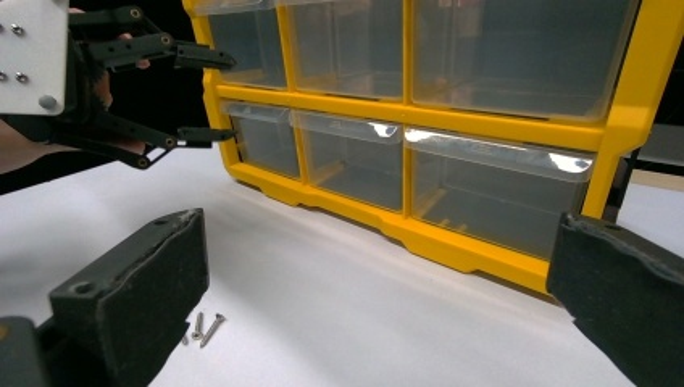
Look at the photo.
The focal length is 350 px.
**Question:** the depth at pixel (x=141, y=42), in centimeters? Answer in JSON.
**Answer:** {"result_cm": 23.5}

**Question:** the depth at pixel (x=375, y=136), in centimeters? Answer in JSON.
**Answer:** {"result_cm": 26.6}

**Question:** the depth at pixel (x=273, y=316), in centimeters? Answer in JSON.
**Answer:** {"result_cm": 24.5}

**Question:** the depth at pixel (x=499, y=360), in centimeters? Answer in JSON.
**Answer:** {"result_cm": 19.8}

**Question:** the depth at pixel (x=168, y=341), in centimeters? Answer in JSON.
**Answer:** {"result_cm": 7.3}

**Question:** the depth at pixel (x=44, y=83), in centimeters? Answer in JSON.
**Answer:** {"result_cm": 19.6}

